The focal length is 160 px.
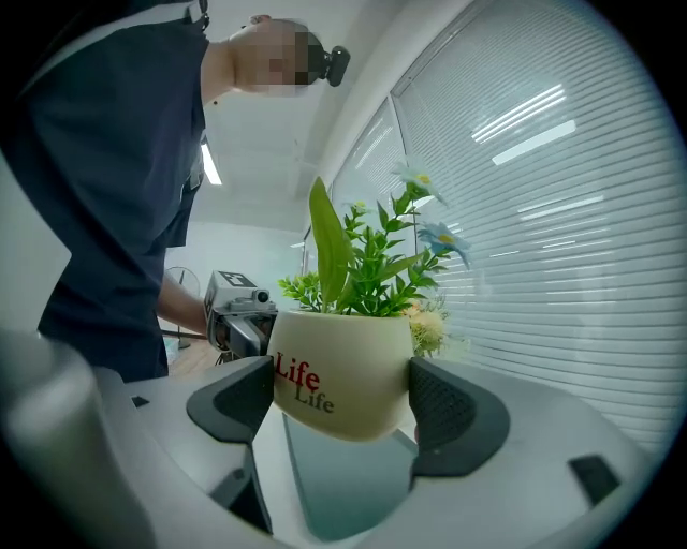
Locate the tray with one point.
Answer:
(344,481)

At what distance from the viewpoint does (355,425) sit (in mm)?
61

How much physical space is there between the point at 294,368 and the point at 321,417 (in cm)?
2.8

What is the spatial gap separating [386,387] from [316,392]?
34mm

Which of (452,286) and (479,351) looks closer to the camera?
(479,351)

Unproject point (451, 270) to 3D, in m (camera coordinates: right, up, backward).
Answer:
(0.320, 0.017, -0.436)

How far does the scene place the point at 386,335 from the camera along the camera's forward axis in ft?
0.239

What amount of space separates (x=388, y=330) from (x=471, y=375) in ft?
0.138

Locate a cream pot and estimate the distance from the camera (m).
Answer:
[344,374], 0.066 m

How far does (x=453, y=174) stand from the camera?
1.474ft

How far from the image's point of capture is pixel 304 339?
2.85 inches

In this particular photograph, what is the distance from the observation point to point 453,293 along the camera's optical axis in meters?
0.417

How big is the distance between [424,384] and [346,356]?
0.130ft

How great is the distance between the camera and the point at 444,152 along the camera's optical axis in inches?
19.05

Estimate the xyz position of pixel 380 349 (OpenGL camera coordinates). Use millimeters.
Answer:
(17, -33, -70)

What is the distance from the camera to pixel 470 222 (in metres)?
0.390

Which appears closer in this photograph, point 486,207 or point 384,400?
point 384,400

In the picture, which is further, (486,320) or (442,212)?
(442,212)

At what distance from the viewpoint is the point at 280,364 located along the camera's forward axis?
0.249 feet
